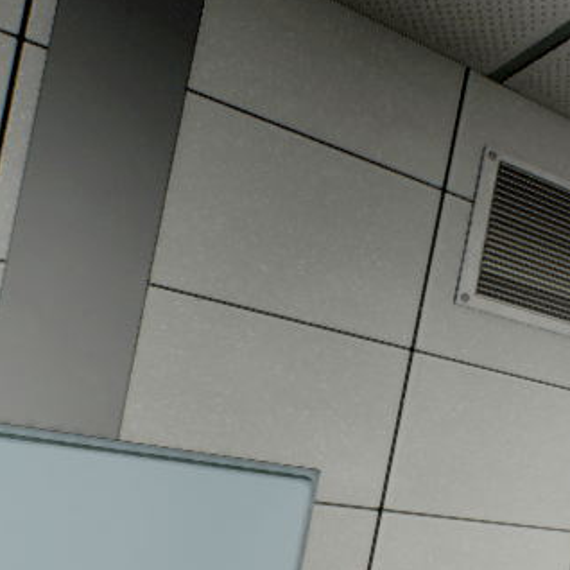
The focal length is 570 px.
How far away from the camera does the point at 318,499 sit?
154 centimetres

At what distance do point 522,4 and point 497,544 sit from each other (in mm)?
1538

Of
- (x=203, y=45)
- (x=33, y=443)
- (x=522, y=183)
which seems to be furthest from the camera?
(x=522, y=183)

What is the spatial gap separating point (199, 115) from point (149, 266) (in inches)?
15.9

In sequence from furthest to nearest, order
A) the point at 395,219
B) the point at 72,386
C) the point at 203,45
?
1. the point at 395,219
2. the point at 203,45
3. the point at 72,386

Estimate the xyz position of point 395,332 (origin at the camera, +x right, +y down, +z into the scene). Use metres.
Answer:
(0.33, 0.15, 1.67)

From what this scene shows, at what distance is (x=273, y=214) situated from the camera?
1589 mm

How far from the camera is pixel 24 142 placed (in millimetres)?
1425

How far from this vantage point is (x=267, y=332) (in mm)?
1550

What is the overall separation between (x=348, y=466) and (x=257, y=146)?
0.91 meters

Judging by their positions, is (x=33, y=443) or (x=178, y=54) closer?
(x=33, y=443)

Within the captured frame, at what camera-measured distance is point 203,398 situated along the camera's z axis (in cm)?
148

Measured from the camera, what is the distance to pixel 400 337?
65.8 inches

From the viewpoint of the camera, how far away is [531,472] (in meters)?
1.78

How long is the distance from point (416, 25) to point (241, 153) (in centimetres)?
60

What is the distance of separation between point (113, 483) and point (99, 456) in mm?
66

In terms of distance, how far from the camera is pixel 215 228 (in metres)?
1.54

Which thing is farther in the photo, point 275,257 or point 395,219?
point 395,219

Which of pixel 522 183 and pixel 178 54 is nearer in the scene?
pixel 178 54

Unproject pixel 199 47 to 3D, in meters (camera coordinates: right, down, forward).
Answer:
(-0.20, -0.56, 1.57)

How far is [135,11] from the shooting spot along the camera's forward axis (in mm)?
1503

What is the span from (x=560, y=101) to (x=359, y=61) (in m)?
0.66

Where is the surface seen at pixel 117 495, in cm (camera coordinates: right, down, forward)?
(-36, 46, 122)
